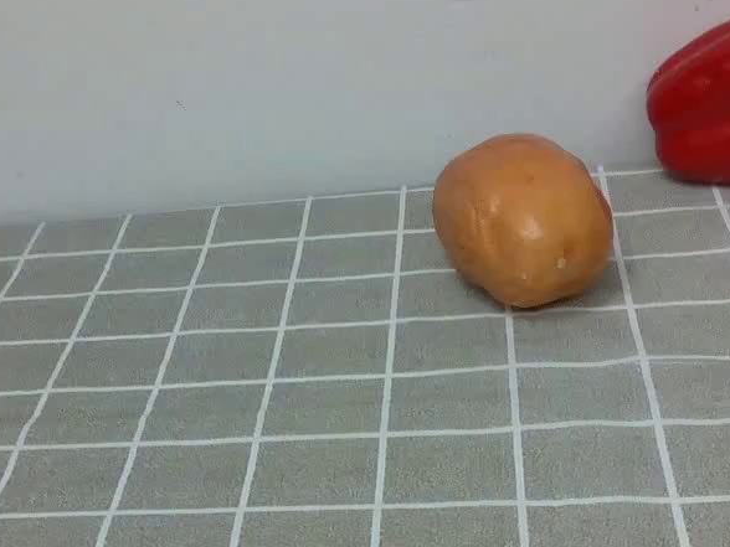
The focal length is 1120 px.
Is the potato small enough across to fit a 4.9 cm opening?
No.
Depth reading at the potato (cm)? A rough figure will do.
44
